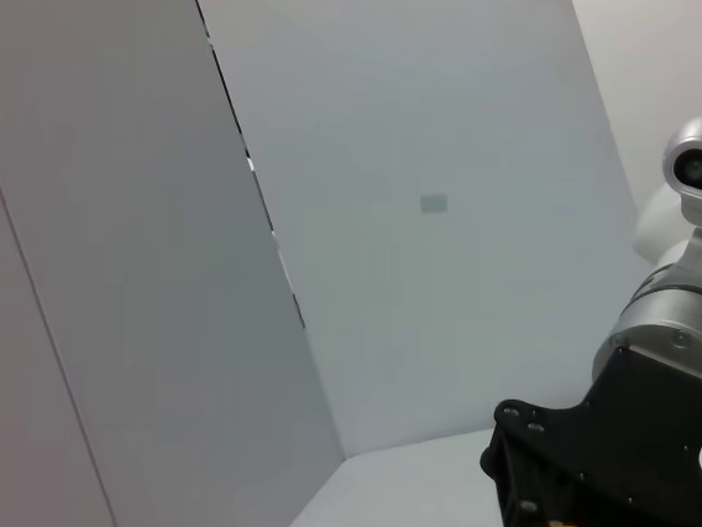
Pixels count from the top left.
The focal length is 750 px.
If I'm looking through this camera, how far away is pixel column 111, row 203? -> Approx. 66.4 cm.
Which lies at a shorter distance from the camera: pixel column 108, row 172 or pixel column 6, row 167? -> Pixel column 6, row 167.
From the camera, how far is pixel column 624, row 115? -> Approx. 78.2 cm.
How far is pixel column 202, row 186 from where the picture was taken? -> Approx. 81.2 cm.
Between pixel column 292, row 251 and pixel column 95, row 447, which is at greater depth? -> Pixel column 292, row 251.
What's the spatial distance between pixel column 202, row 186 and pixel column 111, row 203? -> Approx. 15.9 cm.
